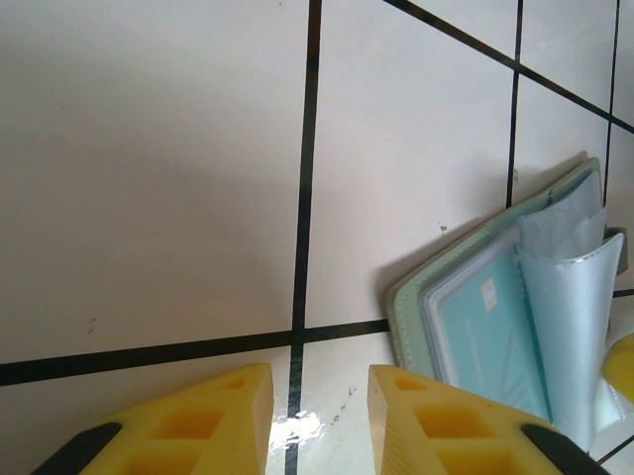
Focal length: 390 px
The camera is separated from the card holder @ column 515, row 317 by 15.1 cm.
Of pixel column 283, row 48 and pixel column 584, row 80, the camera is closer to pixel column 283, row 48.
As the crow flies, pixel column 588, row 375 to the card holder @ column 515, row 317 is 4.2 cm.
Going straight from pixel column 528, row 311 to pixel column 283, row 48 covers 13.3 cm.
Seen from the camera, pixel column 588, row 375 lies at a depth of 15.6 cm.
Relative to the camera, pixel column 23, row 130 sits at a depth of 6.9 cm.
